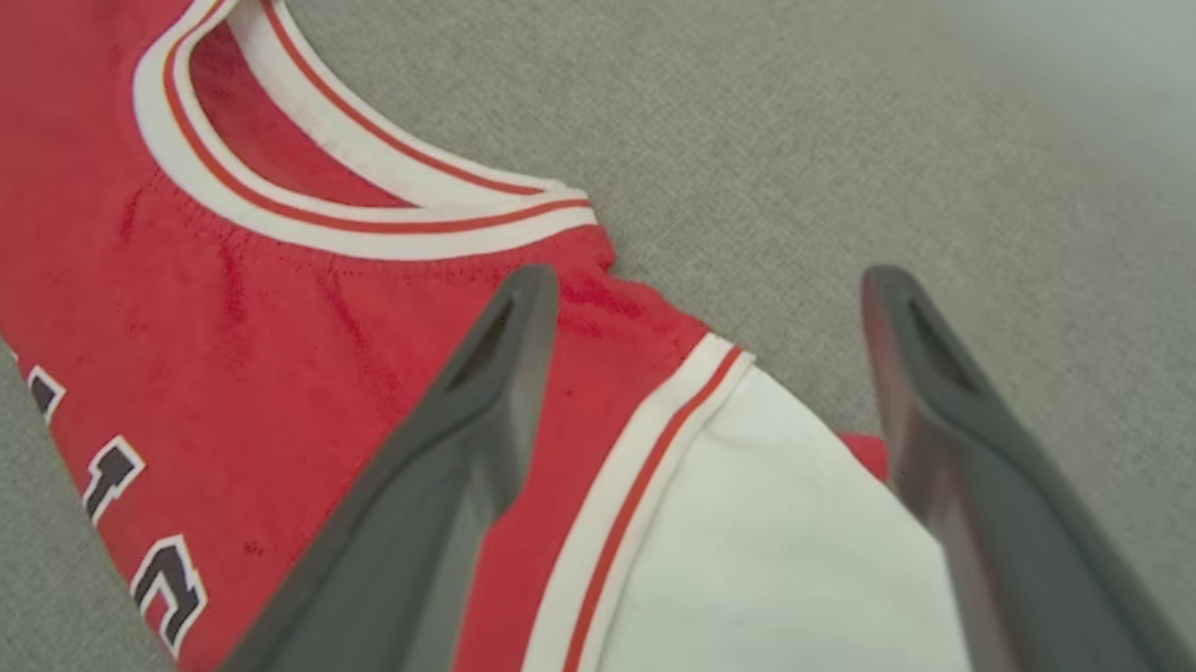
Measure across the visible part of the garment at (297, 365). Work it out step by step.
Real size ≈ 15.4 cm
Edges: (113, 557), (488, 168)
Size in the image = √((488 − 113)² + (557 − 168)²) = 540 px
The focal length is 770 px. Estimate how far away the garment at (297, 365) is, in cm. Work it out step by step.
Depth = focal length × real size ÷ size in the image = 770 × 15.4 ÷ 540 = 22.0 cm
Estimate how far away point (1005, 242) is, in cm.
31.2
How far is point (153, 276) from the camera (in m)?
0.220
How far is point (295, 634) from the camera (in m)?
0.060
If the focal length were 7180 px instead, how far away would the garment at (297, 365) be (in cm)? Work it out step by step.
Depth = focal length × real size ÷ size in the image = 7180 × 15.4 ÷ 540 = 204.8 cm
